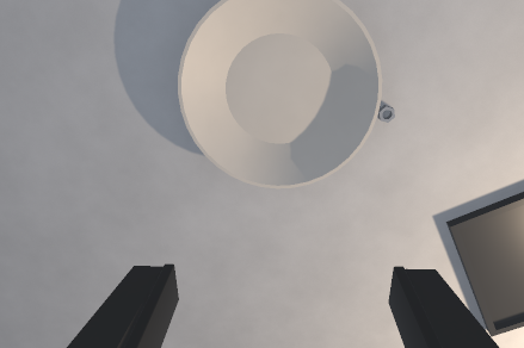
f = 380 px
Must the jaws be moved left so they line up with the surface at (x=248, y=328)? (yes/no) yes
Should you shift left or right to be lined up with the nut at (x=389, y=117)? right
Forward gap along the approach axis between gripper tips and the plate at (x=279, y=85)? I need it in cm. about 26.2 cm
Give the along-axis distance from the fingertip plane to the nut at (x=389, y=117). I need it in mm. about 261 mm
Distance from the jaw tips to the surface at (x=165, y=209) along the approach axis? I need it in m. about 0.267 m
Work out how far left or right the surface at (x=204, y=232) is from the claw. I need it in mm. 80 mm left
